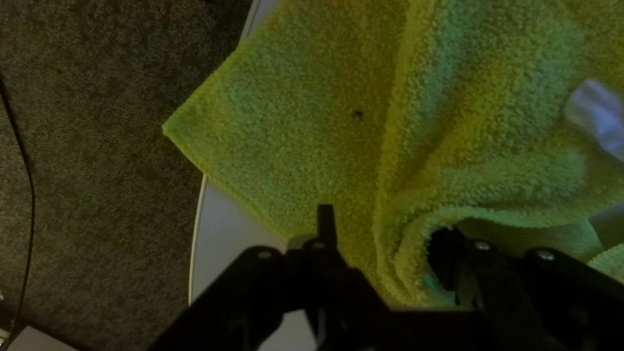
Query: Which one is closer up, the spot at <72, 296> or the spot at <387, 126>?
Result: The spot at <387, 126>.
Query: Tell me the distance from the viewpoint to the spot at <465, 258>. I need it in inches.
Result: ~4.9 inches.
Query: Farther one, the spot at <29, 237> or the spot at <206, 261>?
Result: The spot at <29, 237>.
